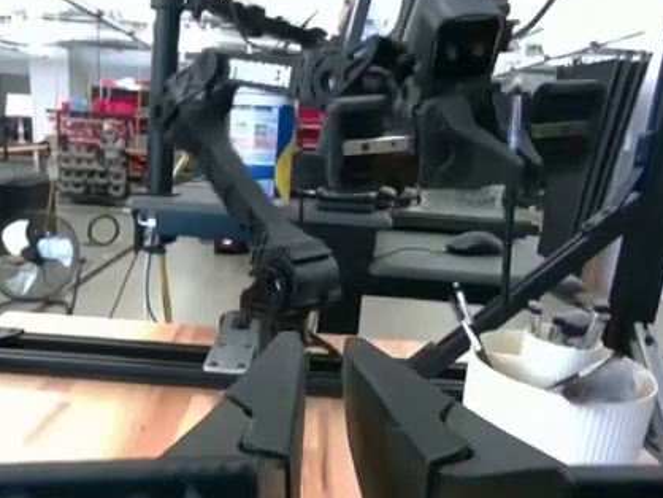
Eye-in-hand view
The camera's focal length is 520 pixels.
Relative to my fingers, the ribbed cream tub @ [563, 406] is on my right.
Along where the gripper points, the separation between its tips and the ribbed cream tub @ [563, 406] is 230 mm.
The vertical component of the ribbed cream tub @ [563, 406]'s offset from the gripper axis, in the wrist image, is 174 mm down.
